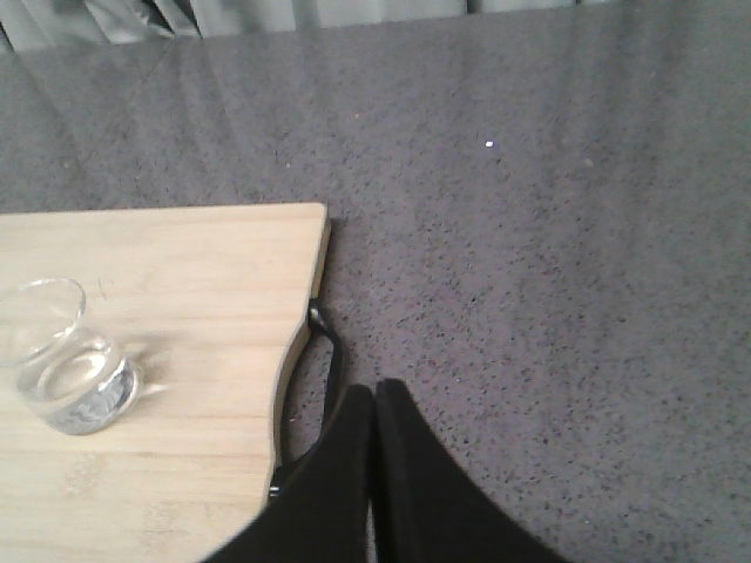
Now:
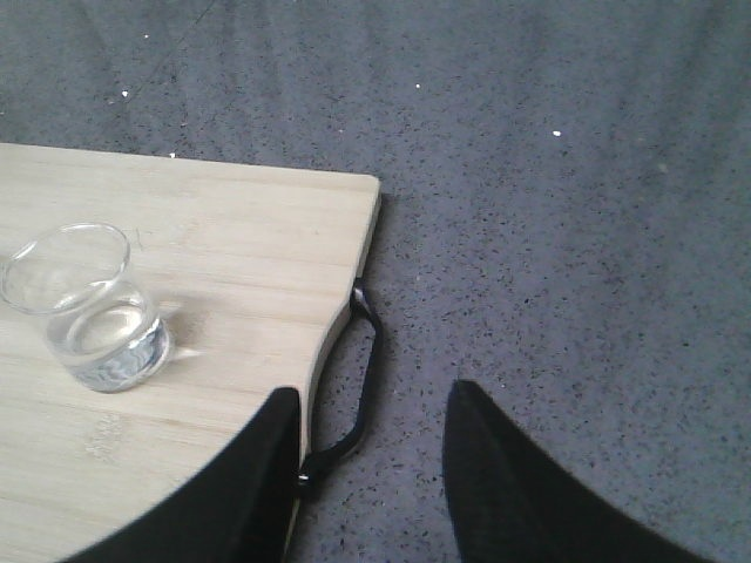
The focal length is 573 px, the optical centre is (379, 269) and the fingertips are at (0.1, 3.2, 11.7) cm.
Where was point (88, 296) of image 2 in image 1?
[50, 345]
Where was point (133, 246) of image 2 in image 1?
[94, 296]
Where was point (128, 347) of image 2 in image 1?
[97, 390]
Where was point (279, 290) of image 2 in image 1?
[239, 319]
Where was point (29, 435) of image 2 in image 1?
[11, 484]
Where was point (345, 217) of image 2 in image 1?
[296, 244]
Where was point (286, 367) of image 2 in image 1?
[250, 389]
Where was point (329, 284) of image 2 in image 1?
[285, 307]
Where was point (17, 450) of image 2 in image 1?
[0, 499]
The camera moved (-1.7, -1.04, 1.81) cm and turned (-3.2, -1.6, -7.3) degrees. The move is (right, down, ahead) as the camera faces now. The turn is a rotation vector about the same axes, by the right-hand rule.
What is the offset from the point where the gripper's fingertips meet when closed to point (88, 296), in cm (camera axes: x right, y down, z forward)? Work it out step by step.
In image 1: (50, 345)
Lens distortion: small
Without the rotation = (50, 345) rotated by (3.2, 1.6, 7.3) degrees = (67, 271)
Disparity in y = 271 - 296 = -25 px
Pixels from centre = 271 - 269 = 2 px
Depth = (focal length · move down - pixels from centre · move ahead) / disparity = (573 · (-1.04) - 2 · 1.81) / (-25) = (-595.92 - 3.62) / (-25) = -599.54 / (-25) = 24.0 cm
Right of the camera = (x - centre x) · depth / focal length = (88 - 379) · 24.0 / 573 = -12.2 cm
Down from the camera = (y - centre y) · depth / focal length = (296 - 269) · 24.0 / 573 = 1.1 cm
Offset = (right, down, depth) - fingertips = (-12.2, 1.1, 24.0) - (0.1, 3.2, 11.7) = (-12.3, -2.1, 12.3) cm
Would closing now pinch that exact spot? no
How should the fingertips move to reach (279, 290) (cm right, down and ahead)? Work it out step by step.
In image 1: (239, 319)
Lens distortion: small
Without the rotation = (239, 319) rotated by (3.2, 1.6, 7.3) degrees = (253, 270)
Disparity in x = 253 - 279 = -26 px
Pixels from centre = 253 - 379 = -126 px
Depth = (focal length · move right - pixels from centre · move ahead) / disparity = (573 · (-1.7) - (-126) · 1.81) / (-26) = (-974.1 - (-228.06)) / (-26) = -746.04 / (-26) = 28.7 cm
Right of the camera = (x - centre x) · depth / focal length = (279 - 379) · 28.7 / 573 = -5.0 cm
Down from the camera = (y - centre y) · depth / focal length = (290 - 269) · 28.7 / 573 = 1.1 cm
Offset = (right, down, depth) - fingertips = (-5.0, 1.1, 28.7) - (0.1, 3.2, 11.7) = (-5.1, -2.1, 17.0) cm
Would closing now pinch that exact spot? no
